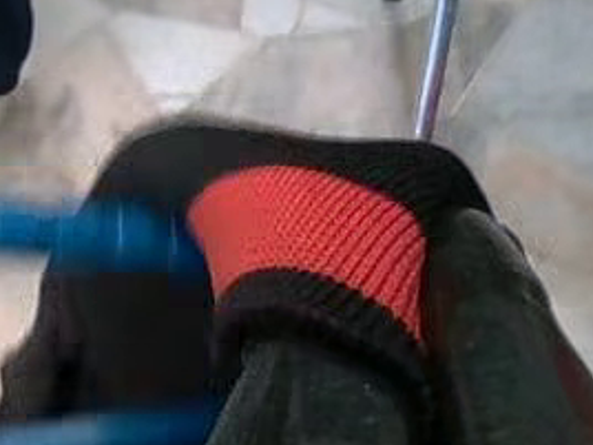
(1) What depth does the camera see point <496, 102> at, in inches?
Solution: About 42.7 inches
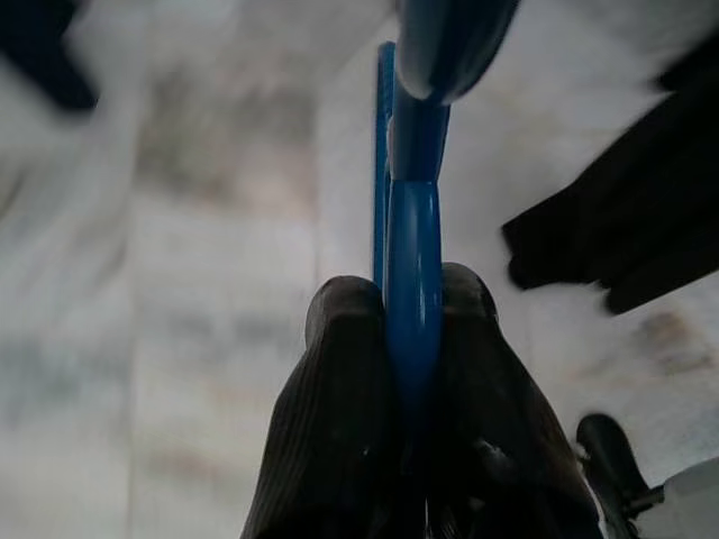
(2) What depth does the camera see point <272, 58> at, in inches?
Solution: About 32.0 inches
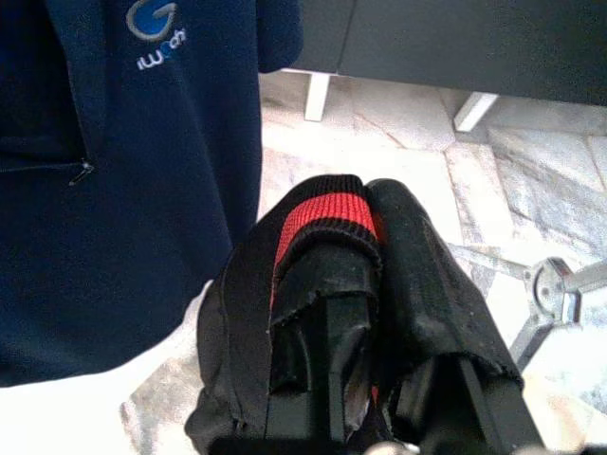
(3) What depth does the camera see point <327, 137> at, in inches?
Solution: About 36.7 inches
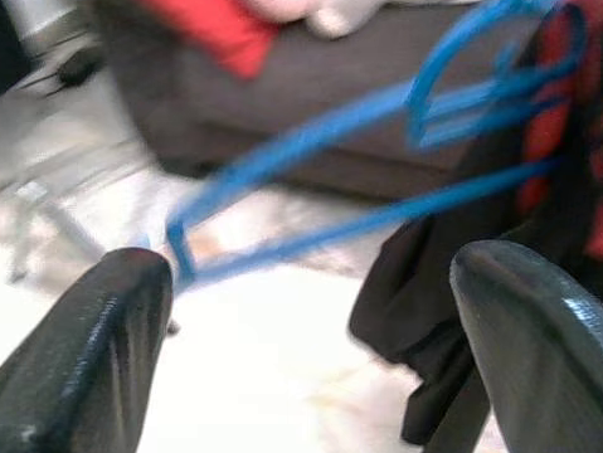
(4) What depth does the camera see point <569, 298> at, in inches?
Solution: About 2.9 inches
